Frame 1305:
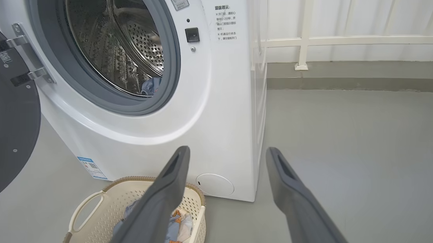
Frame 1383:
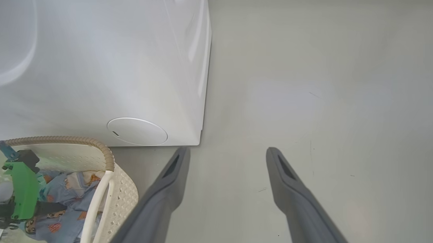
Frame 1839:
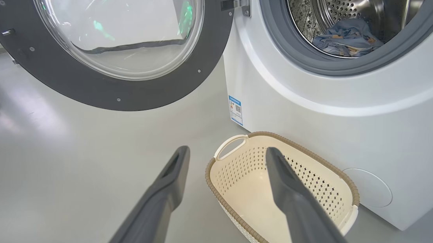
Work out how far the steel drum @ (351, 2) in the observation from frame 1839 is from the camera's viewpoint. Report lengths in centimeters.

54.1 cm

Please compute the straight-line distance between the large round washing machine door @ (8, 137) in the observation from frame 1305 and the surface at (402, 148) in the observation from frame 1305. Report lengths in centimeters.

108.4 cm

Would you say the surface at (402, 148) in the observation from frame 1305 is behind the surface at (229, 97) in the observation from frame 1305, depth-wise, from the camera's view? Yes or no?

yes

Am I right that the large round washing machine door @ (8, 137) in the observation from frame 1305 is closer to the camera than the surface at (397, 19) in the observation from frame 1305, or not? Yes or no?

yes

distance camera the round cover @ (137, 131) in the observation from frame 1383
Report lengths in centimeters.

35.1 cm

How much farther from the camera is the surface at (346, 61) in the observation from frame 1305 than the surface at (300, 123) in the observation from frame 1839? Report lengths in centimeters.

62.1 cm

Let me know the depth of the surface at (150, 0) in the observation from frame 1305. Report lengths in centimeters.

29.6 cm

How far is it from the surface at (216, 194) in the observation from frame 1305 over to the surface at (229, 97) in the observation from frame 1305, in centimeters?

30.9 cm

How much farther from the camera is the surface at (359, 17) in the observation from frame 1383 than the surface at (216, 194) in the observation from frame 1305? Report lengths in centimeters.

9.9 cm

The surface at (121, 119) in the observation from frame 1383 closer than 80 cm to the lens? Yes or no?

yes

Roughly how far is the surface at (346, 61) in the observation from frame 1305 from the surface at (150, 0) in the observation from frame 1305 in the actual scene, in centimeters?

117.1 cm

